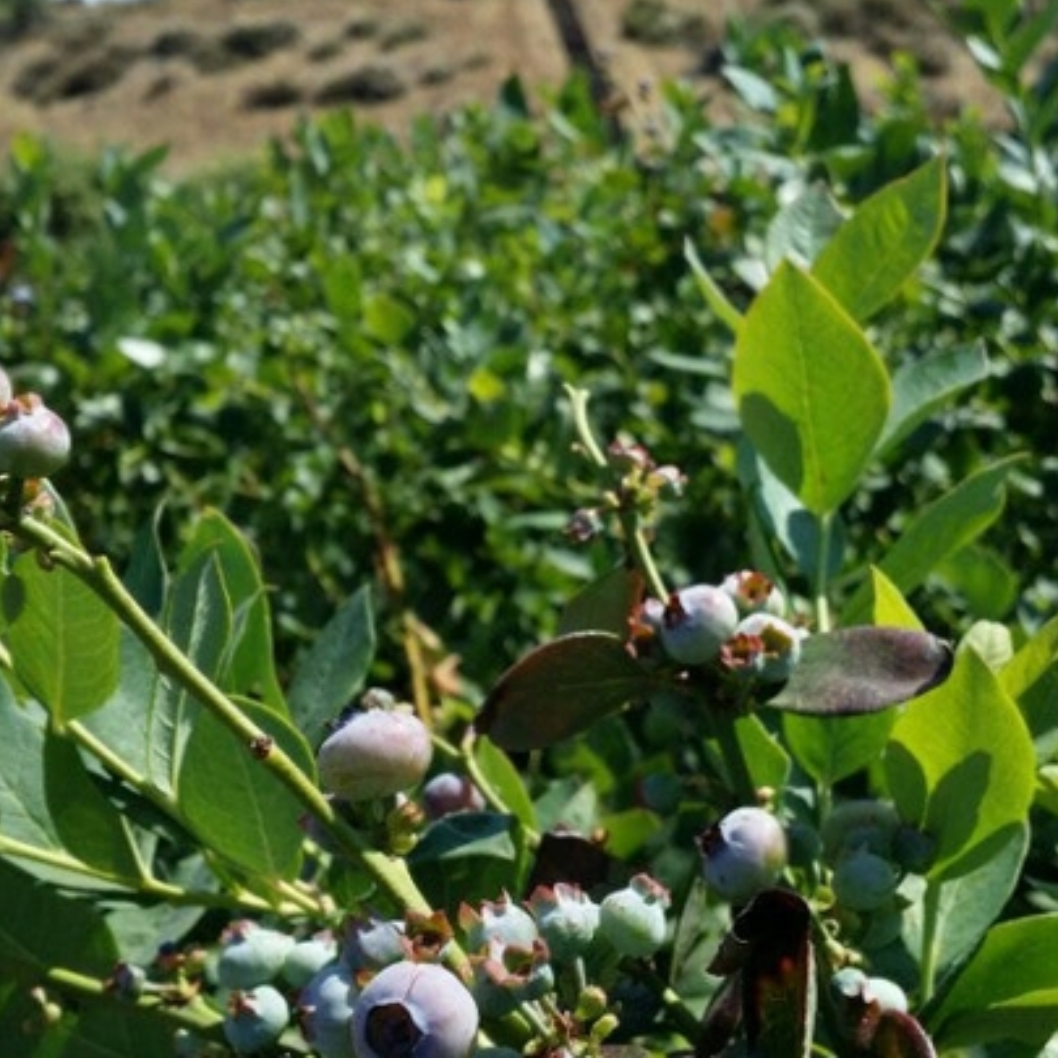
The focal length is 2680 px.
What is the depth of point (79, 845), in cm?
42.1
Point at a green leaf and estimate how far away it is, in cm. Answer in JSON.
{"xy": [808, 390], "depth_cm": 43.7}
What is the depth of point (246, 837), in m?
0.403
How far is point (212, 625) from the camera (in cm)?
41.3
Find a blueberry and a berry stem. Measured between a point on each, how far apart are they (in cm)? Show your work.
Blueberry: at (374, 756), depth ≈ 36.2 cm
Berry stem: at (220, 704), depth ≈ 36.6 cm
Gap across the image ≈ 2.2 cm
Depth gap = 36.6 − 36.2 = 0.4 cm
Distance = √(gap across the image² + depth gap²) = √(2.2² + 0.4²) = 2.2 cm
